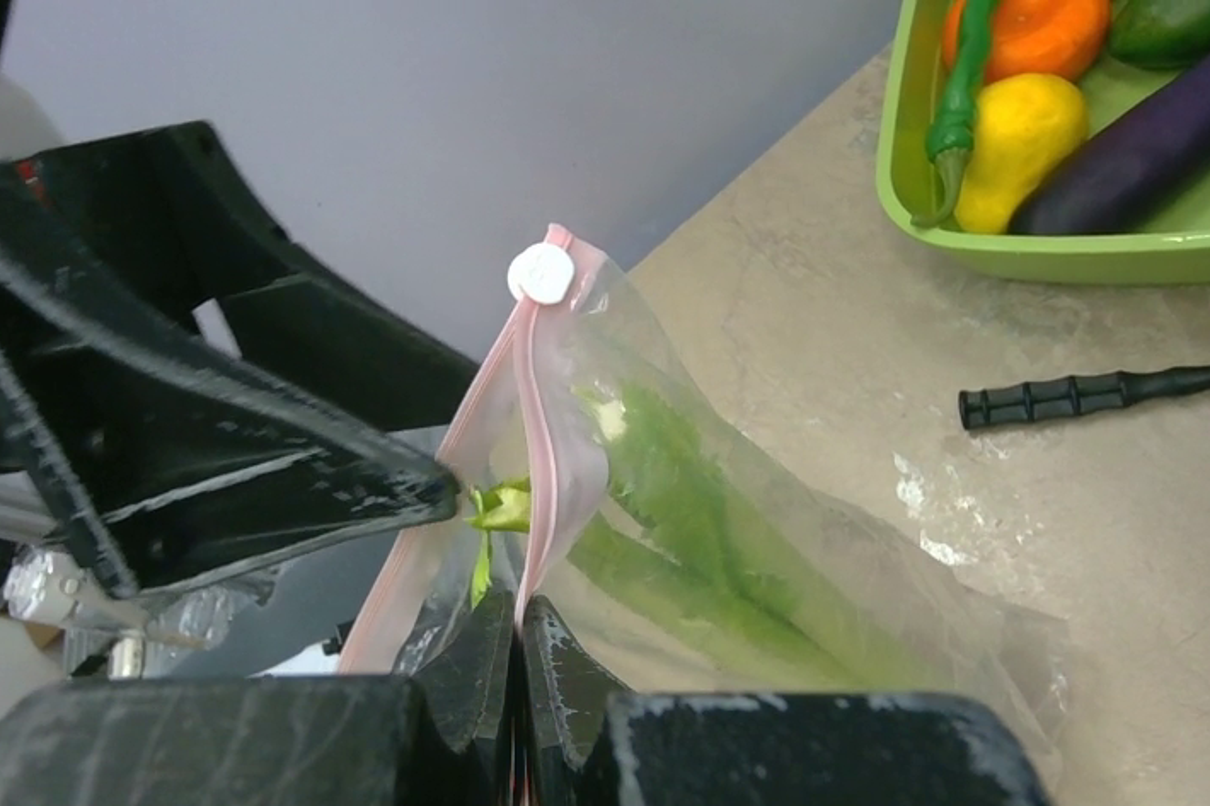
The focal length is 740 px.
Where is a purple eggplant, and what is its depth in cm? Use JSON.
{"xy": [1140, 161], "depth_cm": 36.5}
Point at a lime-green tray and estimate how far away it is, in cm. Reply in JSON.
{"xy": [1181, 251], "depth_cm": 31.7}
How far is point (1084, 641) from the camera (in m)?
0.350
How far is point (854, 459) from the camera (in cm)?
45.0
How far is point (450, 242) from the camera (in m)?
0.593
